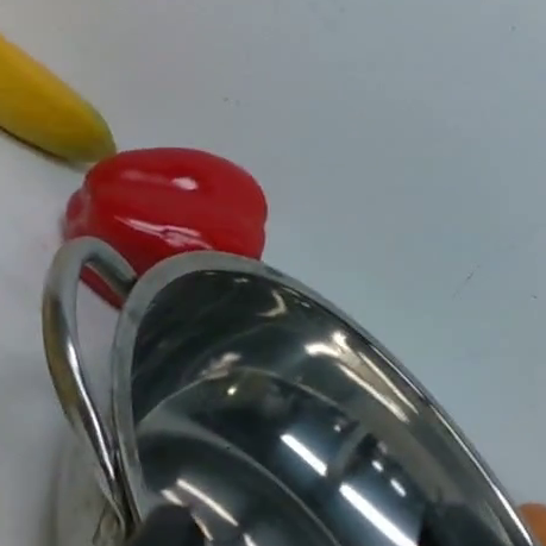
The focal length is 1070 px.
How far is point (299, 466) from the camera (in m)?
0.494
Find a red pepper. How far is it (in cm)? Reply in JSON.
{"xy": [165, 202], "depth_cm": 47.9}
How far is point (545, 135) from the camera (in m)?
0.597
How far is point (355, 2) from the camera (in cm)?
55.4
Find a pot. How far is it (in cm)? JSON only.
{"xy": [271, 428], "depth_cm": 48.6}
